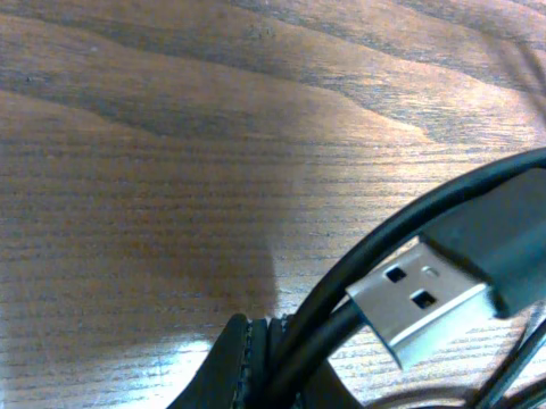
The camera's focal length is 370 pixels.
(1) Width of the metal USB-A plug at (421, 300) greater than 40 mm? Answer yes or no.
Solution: No
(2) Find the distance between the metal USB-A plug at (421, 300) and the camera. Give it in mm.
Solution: 66 mm
